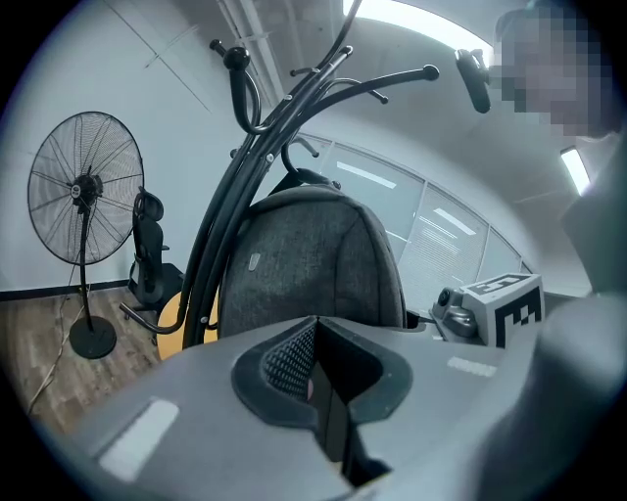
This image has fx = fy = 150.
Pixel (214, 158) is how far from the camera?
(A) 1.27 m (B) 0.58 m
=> A
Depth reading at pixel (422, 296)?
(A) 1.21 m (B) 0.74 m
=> A
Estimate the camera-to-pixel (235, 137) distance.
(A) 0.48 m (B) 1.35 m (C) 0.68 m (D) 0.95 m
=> B
